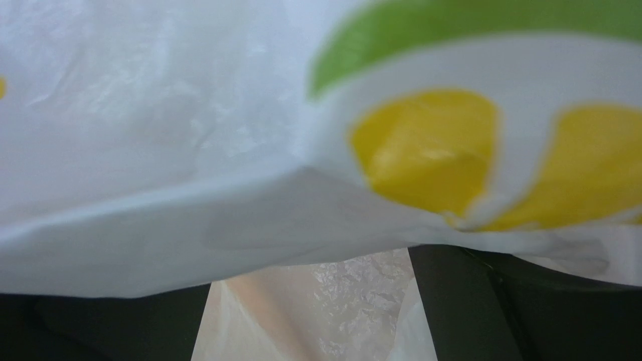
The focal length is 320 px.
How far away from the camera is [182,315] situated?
10.7 cm

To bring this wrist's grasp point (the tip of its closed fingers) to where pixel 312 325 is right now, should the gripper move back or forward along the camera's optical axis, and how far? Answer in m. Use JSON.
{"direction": "forward", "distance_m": 0.079}

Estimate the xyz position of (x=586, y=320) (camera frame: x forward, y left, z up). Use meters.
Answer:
(0.053, -0.044, -0.023)

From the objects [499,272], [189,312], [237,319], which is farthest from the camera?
[237,319]

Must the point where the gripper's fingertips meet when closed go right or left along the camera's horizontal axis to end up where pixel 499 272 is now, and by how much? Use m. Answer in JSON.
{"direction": "right", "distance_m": 0.045}

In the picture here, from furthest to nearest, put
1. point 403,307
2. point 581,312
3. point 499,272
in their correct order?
1. point 403,307
2. point 499,272
3. point 581,312

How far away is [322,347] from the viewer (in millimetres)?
228

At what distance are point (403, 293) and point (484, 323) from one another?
0.12m

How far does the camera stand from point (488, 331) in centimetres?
8.1

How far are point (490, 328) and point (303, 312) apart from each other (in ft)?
0.55

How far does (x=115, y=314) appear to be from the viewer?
0.07 meters

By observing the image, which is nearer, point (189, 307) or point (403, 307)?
point (189, 307)

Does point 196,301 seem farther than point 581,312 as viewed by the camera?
Yes

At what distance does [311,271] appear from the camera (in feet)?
0.73

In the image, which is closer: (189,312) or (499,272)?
(499,272)

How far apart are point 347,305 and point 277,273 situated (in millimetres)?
55

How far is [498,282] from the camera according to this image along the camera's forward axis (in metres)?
0.08

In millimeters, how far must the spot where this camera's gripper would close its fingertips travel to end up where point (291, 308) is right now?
113

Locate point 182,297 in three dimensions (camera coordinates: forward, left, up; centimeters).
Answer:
(10.8, 4.5, -4.0)

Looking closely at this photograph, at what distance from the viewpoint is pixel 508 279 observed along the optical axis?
0.07 m

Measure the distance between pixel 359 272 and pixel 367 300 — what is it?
0.02m

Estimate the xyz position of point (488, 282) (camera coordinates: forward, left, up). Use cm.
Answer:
(8.1, -4.3, -2.6)

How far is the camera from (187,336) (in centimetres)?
11.1

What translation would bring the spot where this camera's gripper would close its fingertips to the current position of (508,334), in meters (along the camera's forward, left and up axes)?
(-0.077, -0.044, -0.018)

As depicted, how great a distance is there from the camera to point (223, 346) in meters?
0.26

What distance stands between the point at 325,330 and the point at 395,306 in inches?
2.15

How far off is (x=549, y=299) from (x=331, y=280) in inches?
6.65
